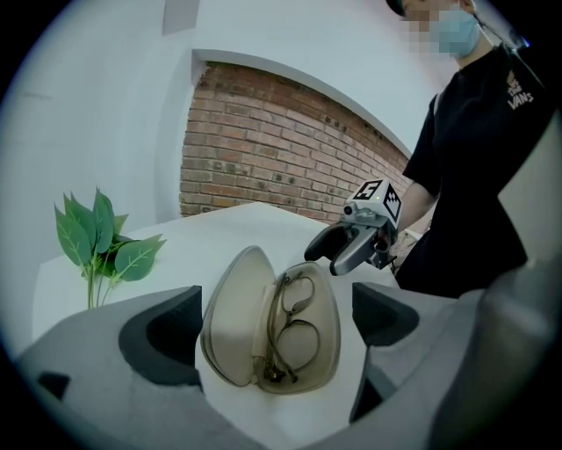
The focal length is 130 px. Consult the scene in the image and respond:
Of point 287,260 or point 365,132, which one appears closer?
point 287,260

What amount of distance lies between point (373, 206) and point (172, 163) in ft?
2.42

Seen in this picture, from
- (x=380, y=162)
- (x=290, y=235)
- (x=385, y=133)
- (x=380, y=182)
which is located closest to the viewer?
(x=380, y=182)

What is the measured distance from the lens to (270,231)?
39.6cm

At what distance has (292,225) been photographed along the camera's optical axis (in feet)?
1.61

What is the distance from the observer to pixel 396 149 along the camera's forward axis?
0.87m

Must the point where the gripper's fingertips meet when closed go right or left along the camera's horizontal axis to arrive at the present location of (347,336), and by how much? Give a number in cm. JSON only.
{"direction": "right", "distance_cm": 8.3}

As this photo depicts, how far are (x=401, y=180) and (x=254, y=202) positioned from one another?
4.740ft

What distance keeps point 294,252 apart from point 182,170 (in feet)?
2.15

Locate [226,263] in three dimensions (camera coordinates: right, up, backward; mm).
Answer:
(-101, -73, -227)

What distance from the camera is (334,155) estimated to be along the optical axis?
29.21 inches

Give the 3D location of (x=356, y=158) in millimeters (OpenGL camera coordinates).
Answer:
(517, 447, -794)

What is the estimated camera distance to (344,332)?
0.14 metres

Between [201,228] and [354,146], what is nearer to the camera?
[201,228]

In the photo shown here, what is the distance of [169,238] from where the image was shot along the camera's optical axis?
0.24 metres

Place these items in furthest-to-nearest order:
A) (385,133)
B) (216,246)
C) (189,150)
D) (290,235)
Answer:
(385,133), (189,150), (290,235), (216,246)

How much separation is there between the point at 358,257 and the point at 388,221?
82mm

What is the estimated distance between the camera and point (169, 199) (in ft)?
1.67

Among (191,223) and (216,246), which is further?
(191,223)

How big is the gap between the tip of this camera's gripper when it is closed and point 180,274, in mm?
178

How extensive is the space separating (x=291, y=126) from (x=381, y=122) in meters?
0.59

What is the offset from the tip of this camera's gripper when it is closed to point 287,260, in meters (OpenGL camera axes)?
(0.006, -0.028, -0.171)

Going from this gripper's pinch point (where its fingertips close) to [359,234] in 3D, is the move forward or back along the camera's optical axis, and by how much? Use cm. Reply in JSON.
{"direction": "forward", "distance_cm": 8.1}

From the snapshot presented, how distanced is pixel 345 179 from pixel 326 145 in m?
0.27

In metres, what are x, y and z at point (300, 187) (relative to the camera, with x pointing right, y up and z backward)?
(0.115, 0.210, -0.762)

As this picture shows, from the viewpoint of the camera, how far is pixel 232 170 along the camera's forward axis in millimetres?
617

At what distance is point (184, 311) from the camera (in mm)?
65
